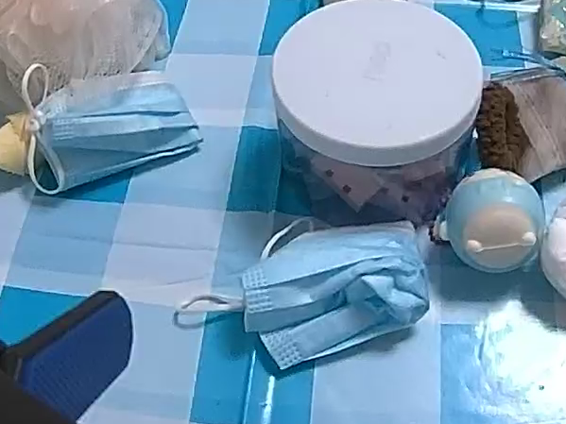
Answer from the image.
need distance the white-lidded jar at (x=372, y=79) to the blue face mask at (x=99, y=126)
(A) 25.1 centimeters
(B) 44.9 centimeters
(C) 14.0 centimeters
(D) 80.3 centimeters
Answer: (C) 14.0 centimeters
